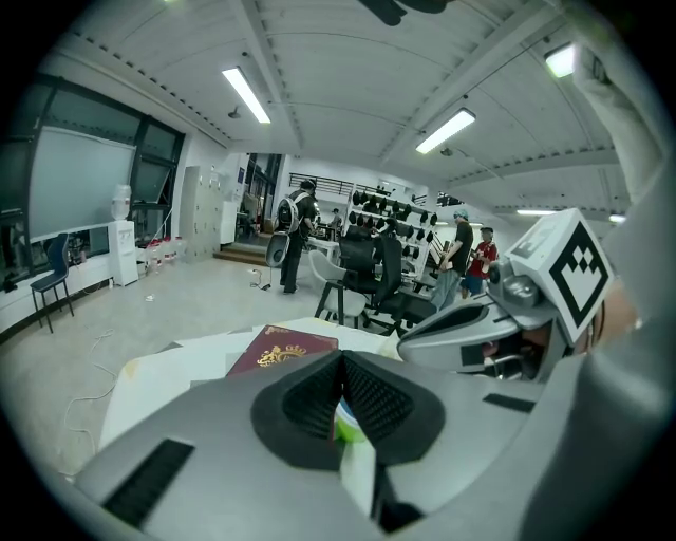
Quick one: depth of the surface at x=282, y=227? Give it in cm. Approx. 196.6cm
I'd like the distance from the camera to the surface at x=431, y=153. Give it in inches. Approx. 94.6in
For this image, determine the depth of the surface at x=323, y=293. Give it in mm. Approx. 1095mm
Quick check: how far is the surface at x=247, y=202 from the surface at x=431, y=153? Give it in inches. Approx. 202.7in
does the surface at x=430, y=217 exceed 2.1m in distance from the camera Yes
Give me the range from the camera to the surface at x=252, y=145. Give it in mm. Approx. 2946mm
